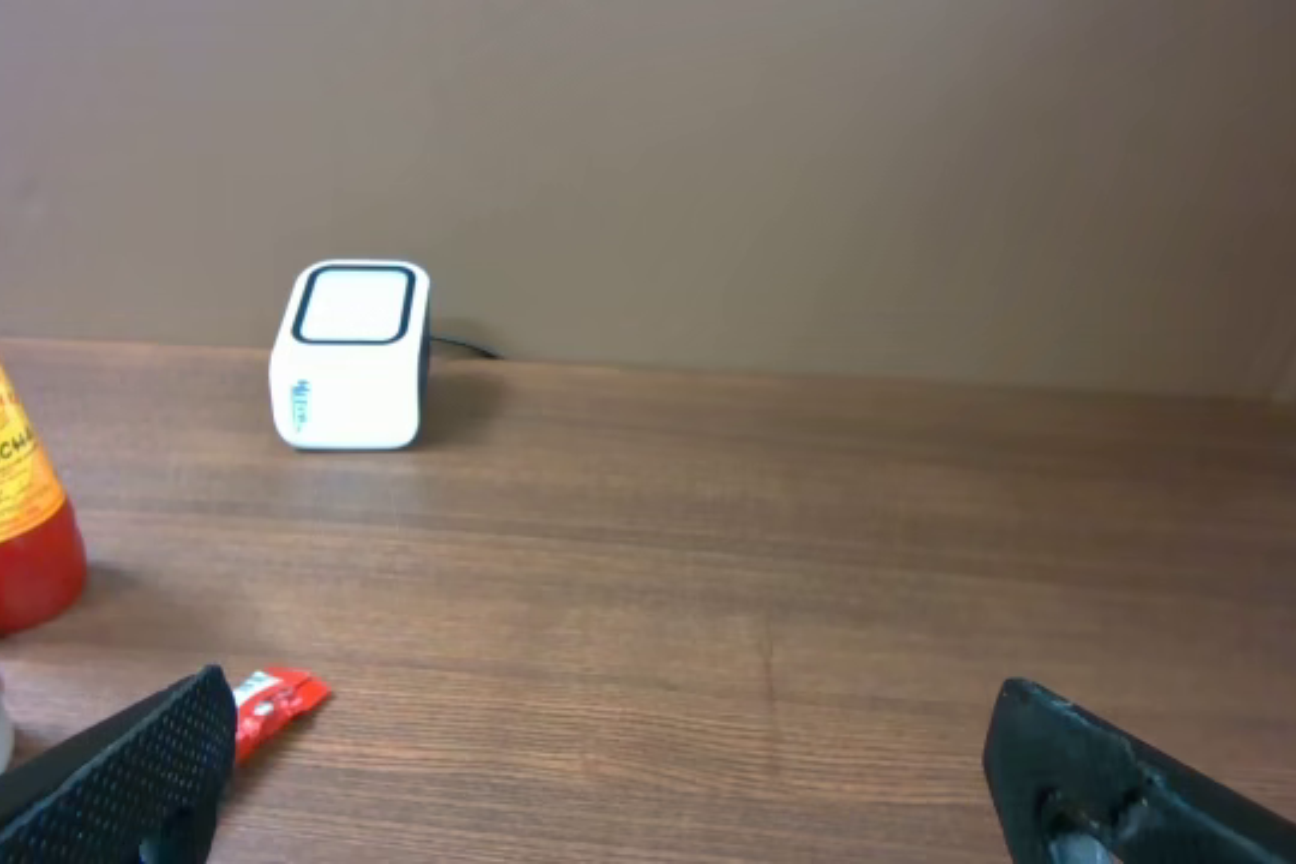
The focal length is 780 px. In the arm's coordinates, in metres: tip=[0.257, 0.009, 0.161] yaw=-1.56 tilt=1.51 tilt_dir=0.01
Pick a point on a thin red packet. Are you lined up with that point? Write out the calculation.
Thin red packet: at (279, 692)
Where the gripper would land, going straight down: below the image
Offset right in the image ≈ -0.124 m
Offset up in the image ≈ 0.152 m
Image right, in the arm's axes = (cos(yaw), sin(yaw)) = (cos(-1.56), sin(-1.56)) = (0.011, -1.000)
Image up, in the arm's axes = (-sin(yaw), cos(yaw)) = (1.000, 0.011)
Move = offset right × image right + offset up × image up = -0.124 × (0.011, -1.000) + 0.152 × (1.000, 0.011) = (0.151, 0.126) m
Target = tip + move = (0.257, 0.009) + (0.151, 0.126) = (0.408, 0.135) m
Distance to move = √(0.151² + 0.126²) = 0.197 m
Lined up (within 0.02 m)? 0.197 ≥ 0.02, so no
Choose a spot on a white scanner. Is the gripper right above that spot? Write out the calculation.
White scanner: at (349, 349)
Where the gripper would land, going straight down: below the image
Offset right in the image ≈ -0.159 m
Offset up in the image ≈ 0.374 m
Image right, in the arm's axes = (cos(yaw), sin(yaw)) = (cos(-1.56), sin(-1.56)) = (0.011, -1.000)
Image up, in the arm's axes = (-sin(yaw), cos(yaw)) = (1.000, 0.011)
Move = offset right × image right + offset up × image up = -0.159 × (0.011, -1.000) + 0.374 × (1.000, 0.011) = (0.372, 0.163) m
Target = tip + move = (0.257, 0.009) + (0.372, 0.163) = (0.629, 0.172) m
Distance to move = √(0.372² + 0.163²) = 0.406 m
Lined up (within 0.02 m)? 0.406 ≥ 0.02, so no
